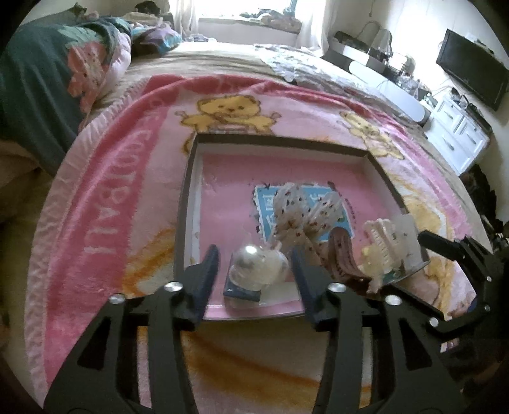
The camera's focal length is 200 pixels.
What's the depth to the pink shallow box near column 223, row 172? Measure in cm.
25.7
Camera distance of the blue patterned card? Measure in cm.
24.2
